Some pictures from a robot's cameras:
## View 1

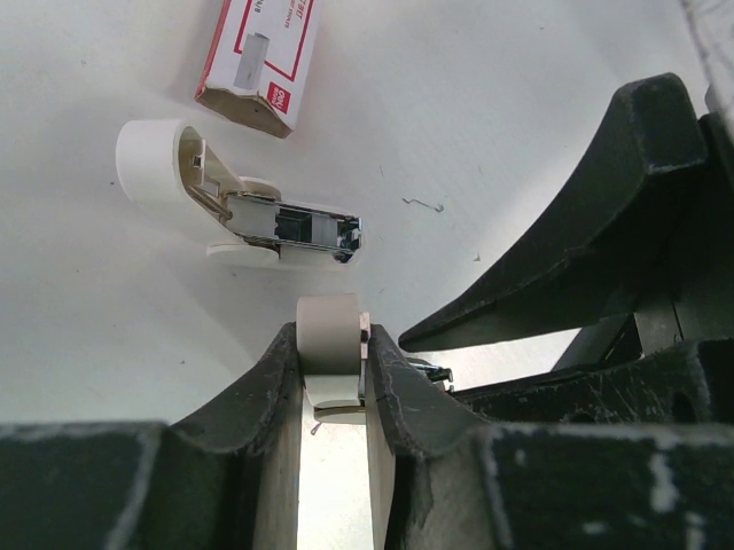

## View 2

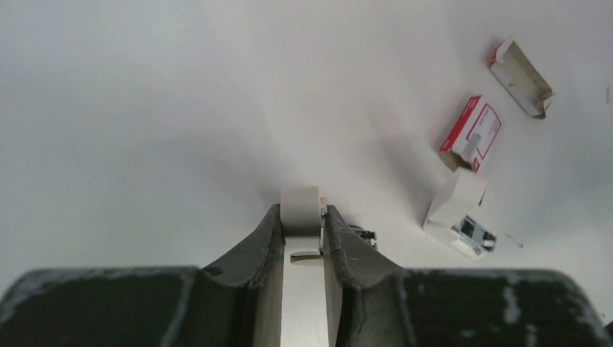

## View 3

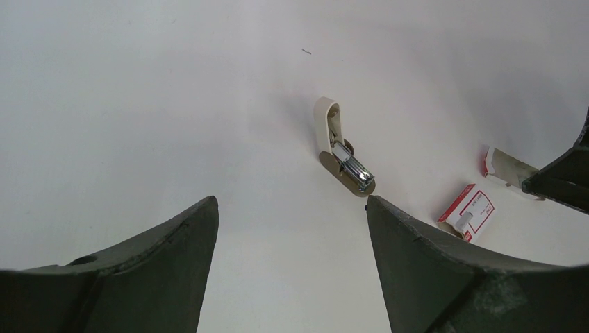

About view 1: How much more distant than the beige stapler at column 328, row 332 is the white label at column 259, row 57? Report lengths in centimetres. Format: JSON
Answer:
{"answer_cm": 7.0}
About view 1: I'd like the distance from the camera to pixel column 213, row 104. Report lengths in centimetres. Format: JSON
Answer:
{"answer_cm": 18.8}
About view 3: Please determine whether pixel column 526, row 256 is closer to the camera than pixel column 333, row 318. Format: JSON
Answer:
{"answer": false}
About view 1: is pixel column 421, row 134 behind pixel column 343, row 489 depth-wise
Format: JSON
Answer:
{"answer": true}
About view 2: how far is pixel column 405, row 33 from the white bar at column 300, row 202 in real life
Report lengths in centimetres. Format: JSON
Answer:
{"answer_cm": 21.3}
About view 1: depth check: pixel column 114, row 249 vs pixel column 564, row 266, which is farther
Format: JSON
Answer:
{"answer": "pixel column 114, row 249"}
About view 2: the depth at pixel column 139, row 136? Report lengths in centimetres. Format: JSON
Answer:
{"answer_cm": 17.9}
